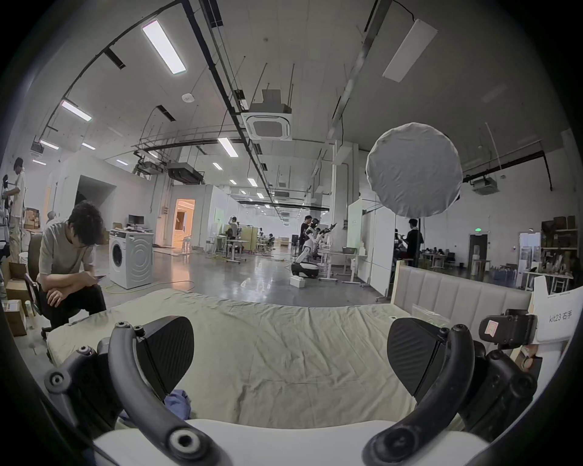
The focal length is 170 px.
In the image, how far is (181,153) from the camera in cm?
634.7

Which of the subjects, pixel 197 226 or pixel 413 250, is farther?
pixel 197 226

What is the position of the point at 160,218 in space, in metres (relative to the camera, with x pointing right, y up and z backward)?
(-5.686, 0.658, -6.065)

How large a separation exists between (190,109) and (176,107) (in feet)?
1.790

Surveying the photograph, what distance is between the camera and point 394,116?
13.438 ft

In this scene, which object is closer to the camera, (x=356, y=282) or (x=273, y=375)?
(x=273, y=375)

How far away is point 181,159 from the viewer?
20.791 ft

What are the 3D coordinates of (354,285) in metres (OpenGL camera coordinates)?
(1.477, -1.219, -3.806)

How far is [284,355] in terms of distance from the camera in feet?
2.078

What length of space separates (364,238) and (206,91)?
6418 mm

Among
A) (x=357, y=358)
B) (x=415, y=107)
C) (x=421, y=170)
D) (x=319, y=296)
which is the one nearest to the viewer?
(x=357, y=358)

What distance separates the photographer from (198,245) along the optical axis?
21.710 feet

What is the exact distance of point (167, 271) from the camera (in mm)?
3248

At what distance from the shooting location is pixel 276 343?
72.3cm

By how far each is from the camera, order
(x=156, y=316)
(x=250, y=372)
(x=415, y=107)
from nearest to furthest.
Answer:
(x=250, y=372) < (x=156, y=316) < (x=415, y=107)

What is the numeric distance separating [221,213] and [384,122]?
7598 mm

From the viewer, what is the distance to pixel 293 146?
7.062m

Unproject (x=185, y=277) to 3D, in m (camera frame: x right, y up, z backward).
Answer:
(-2.207, -0.917, -3.105)

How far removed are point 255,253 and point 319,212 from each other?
11.167ft

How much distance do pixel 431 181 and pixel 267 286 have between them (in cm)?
322.0

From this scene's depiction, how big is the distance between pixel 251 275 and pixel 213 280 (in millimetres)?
1100

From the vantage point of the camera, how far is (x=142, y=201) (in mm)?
5552
